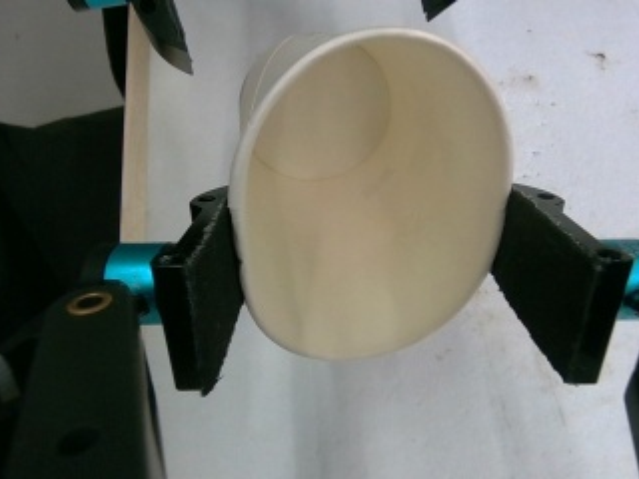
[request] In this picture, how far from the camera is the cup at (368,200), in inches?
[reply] 5.5 inches from the camera.
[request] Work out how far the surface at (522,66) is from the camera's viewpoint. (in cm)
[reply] Close to 24.3 centimetres.
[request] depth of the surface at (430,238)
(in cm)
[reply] 11.8 centimetres.
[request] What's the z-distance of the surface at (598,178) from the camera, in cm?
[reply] 21.4 centimetres or so.
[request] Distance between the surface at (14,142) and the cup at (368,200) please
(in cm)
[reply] Best guess: 33.3 centimetres.
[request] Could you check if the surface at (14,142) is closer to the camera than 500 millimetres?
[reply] Yes
